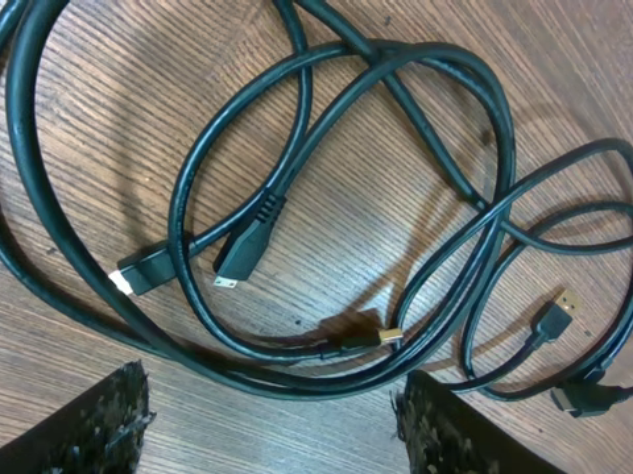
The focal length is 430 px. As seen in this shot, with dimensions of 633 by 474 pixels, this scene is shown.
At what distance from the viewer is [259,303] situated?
184 mm

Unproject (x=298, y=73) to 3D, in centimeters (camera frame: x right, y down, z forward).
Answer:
(-0.7, -6.0, 15.5)

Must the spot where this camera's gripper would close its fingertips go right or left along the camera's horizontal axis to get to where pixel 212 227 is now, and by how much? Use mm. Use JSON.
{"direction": "left", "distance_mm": 30}

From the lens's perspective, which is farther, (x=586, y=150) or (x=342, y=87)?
(x=586, y=150)

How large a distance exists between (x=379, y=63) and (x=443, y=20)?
4.7cm

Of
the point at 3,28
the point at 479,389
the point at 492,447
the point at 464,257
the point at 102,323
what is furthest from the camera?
the point at 479,389

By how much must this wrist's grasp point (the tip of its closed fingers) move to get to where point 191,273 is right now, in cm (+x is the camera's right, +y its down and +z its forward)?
(-4.1, -2.0, 7.3)

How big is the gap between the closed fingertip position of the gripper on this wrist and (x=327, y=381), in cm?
11.2

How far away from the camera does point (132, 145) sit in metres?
0.143

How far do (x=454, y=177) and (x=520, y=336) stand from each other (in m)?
0.125

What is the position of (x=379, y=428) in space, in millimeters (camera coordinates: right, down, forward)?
(34, 107, 241)

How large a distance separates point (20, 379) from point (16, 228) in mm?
61

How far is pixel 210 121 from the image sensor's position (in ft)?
0.473

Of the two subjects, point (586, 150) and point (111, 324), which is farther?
point (586, 150)

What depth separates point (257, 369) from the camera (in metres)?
0.190

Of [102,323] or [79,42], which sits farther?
[102,323]

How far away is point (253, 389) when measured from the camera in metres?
0.180

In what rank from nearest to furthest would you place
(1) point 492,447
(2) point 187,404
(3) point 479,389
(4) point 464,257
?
1. (1) point 492,447
2. (2) point 187,404
3. (4) point 464,257
4. (3) point 479,389

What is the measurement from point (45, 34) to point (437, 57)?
0.129m

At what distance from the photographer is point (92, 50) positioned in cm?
12.9

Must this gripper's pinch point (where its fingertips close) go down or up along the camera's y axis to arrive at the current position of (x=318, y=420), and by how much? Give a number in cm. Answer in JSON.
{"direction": "down", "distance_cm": 6.1}

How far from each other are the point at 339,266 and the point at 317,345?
3.9cm

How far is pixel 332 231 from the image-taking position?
18.6 cm

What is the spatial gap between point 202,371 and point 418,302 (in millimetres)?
113

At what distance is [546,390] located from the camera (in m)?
0.285

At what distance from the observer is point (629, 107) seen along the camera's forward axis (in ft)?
0.761

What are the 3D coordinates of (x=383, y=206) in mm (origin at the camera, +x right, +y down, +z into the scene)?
(29, -14, 192)
